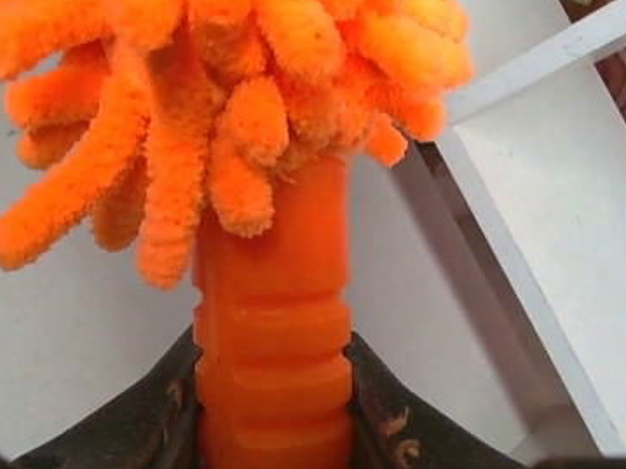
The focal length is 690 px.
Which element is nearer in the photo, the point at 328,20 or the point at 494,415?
the point at 328,20

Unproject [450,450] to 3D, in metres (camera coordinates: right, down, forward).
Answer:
(0.016, 0.026, 0.081)

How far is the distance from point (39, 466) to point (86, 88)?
0.168ft

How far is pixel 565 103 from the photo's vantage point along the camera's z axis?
0.337m

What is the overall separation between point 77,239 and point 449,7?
0.360 metres

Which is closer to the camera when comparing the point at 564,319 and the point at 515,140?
the point at 564,319

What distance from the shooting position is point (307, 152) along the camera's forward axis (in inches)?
3.87

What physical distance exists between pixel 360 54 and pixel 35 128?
0.048 m

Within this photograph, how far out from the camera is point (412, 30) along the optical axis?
100mm

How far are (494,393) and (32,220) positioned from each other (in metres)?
0.383

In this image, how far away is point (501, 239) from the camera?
0.900 feet

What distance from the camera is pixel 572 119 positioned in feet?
1.105

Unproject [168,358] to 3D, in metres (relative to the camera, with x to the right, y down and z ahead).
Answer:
(-0.025, 0.022, 0.119)

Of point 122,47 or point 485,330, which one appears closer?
point 122,47

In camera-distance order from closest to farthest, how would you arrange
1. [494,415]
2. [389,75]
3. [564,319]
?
[389,75]
[564,319]
[494,415]

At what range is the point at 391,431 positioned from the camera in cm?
8.8

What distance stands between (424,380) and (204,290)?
30.6cm

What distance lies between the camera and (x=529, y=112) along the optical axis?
0.313m

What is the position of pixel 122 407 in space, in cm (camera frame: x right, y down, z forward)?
(-2.7, 2.4, 9.5)

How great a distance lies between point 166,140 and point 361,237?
315 mm

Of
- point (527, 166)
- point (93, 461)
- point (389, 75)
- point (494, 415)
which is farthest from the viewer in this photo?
point (494, 415)

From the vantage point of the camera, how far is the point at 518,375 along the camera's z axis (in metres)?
0.446

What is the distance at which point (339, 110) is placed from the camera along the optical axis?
9.6 centimetres
